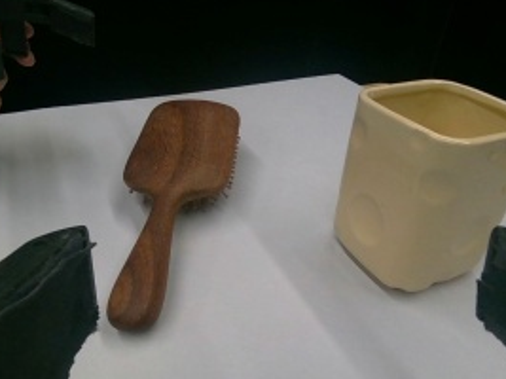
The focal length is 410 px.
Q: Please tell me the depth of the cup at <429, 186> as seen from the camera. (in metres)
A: ~0.212 metres.
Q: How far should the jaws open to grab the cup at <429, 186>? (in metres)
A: ~0.098 metres.
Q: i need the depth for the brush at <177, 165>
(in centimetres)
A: ~30.6 centimetres.
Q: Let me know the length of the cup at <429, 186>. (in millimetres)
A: ~137 millimetres.
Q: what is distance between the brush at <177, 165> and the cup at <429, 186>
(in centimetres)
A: ~17.6 centimetres.
